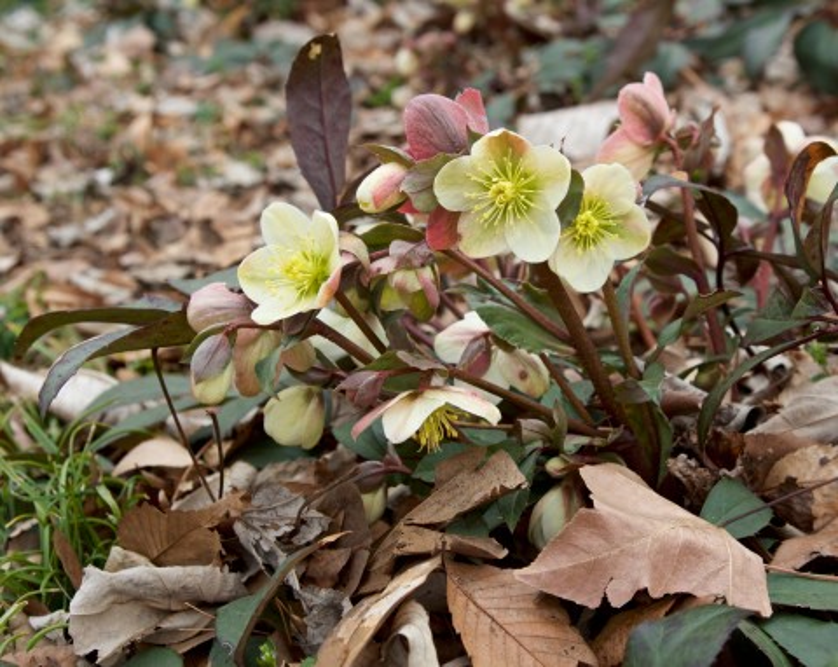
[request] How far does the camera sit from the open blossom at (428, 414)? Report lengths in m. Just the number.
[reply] 0.790
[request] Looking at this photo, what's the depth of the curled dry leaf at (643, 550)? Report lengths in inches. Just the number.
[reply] 31.2
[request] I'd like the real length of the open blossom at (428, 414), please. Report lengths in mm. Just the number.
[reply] 69
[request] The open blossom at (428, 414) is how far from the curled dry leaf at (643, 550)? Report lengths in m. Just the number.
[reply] 0.123
